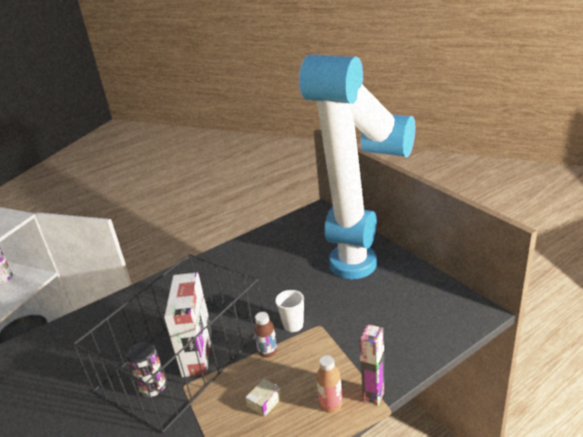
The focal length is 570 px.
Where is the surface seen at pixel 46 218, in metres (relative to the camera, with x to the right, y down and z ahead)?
(-0.830, -0.001, 1.958)

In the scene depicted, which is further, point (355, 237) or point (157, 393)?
point (355, 237)

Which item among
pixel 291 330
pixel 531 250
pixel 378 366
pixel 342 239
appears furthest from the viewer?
pixel 342 239

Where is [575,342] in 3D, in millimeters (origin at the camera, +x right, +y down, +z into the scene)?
(1129, 495, 2208)

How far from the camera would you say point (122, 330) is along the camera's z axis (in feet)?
5.130

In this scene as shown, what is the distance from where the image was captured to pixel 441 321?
1462 millimetres

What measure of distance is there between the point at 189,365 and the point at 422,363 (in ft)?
1.839

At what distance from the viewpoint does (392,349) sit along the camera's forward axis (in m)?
1.400

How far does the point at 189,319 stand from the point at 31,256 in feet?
3.558

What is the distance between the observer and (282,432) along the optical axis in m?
1.229

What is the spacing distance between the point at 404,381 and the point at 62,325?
95.4cm

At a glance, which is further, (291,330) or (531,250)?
(291,330)

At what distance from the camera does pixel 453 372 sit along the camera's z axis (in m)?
1.785

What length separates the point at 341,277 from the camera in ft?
5.425

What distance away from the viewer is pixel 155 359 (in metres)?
1.318

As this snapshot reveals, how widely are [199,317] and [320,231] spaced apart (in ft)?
2.009

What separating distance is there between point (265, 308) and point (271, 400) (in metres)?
0.347

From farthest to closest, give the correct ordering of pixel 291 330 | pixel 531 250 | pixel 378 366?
pixel 291 330, pixel 531 250, pixel 378 366

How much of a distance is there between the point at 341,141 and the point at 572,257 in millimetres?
1795

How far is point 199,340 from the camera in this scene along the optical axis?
1.347 metres

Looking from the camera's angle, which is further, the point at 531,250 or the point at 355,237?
the point at 355,237

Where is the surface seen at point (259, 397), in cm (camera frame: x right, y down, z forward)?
(-7.2, 40.3, 127.6)

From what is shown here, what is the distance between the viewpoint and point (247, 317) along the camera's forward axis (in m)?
1.547
